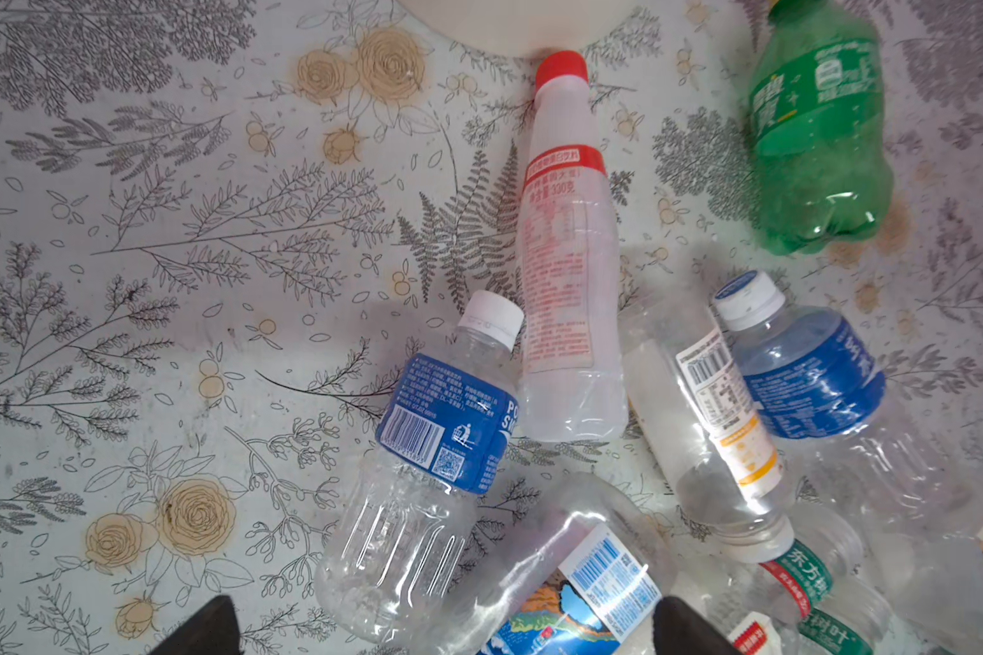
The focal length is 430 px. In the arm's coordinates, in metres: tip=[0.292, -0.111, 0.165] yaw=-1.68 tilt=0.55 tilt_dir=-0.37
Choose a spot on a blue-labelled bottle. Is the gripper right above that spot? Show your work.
Blue-labelled bottle: at (397, 543)
Going straight down, the gripper lands at: (411, 515)
Gap right in the image ≈ -0.007 m
Gap up in the image ≈ -0.013 m
Image right, in the arm's axes = (cos(yaw), sin(yaw)) = (cos(-1.68), sin(-1.68)) = (-0.109, -0.994)
Image up, in the arm's axes = (-sin(yaw), cos(yaw)) = (0.994, -0.109)
Move = gap right × image right + gap up × image up = -0.007 × (-0.109, -0.994) + (-0.013) × (0.994, -0.109) = (-0.012, 0.008) m
New position = tip + move = (0.292, -0.111) + (-0.012, 0.008) = (0.280, -0.103) m
Length of the move = √((-0.012)² + 0.008²) = 0.014 m
Lined up (within 0.02 m)? 0.014 < 0.02, so yes
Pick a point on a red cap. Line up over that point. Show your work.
Red cap: at (566, 63)
Going straight down, the gripper lands at: (411, 515)
Gap right in the image ≈ 0.090 m
Gap up in the image ≈ 0.227 m
Image right, in the arm's axes = (cos(yaw), sin(yaw)) = (cos(-1.68), sin(-1.68)) = (-0.109, -0.994)
Image up, in the arm's axes = (-sin(yaw), cos(yaw)) = (0.994, -0.109)
Move = gap right × image right + gap up × image up = 0.090 × (-0.109, -0.994) + 0.227 × (0.994, -0.109) = (0.216, -0.114) m
New position = tip + move = (0.292, -0.111) + (0.216, -0.114) = (0.508, -0.225) m
Length of the move = √(0.216² + (-0.114)²) = 0.244 m
Already lined up (within 0.02 m)? 0.244 ≥ 0.02, so no
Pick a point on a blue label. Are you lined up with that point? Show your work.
Blue label: at (448, 422)
Going straight down, the gripper lands at: (411, 515)
Gap right in the image ≈ 0.016 m
Gap up in the image ≈ 0.039 m
Image right, in the arm's axes = (cos(yaw), sin(yaw)) = (cos(-1.68), sin(-1.68)) = (-0.109, -0.994)
Image up, in the arm's axes = (-sin(yaw), cos(yaw)) = (0.994, -0.109)
Move = gap right × image right + gap up × image up = 0.016 × (-0.109, -0.994) + 0.039 × (0.994, -0.109) = (0.037, -0.020) m
New position = tip + move = (0.292, -0.111) + (0.037, -0.020) = (0.329, -0.131) m
Length of the move = √(0.037² + (-0.020)²) = 0.042 m
Lined up (within 0.02 m)? 0.042 ≥ 0.02, so no
